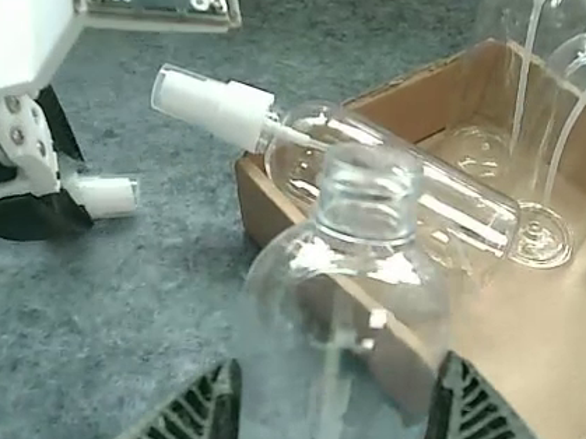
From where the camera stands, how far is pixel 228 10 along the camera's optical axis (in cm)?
16.0

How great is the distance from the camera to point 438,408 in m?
0.116

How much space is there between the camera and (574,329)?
0.246m

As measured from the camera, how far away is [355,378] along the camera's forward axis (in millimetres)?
117

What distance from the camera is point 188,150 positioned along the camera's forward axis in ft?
1.015

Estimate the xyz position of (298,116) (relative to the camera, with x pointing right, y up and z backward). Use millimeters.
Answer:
(2, 39, -240)

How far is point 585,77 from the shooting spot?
0.210 m

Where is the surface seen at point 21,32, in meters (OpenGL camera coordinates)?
(-0.071, 0.049, -0.174)

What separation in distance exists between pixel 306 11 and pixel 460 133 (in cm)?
13.4

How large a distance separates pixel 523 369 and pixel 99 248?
178 mm

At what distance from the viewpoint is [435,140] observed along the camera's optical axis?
315 mm

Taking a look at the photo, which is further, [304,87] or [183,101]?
[304,87]

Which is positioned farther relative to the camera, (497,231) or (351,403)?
(497,231)

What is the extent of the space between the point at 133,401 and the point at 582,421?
0.161m

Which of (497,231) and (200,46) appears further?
(200,46)

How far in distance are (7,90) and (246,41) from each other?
0.697ft

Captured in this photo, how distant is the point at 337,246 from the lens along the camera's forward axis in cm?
11.6

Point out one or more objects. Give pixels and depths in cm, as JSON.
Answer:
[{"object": "cardboard box", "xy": [526, 355], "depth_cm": 23.8}, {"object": "uncapped bottle", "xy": [344, 284], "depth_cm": 11.4}]
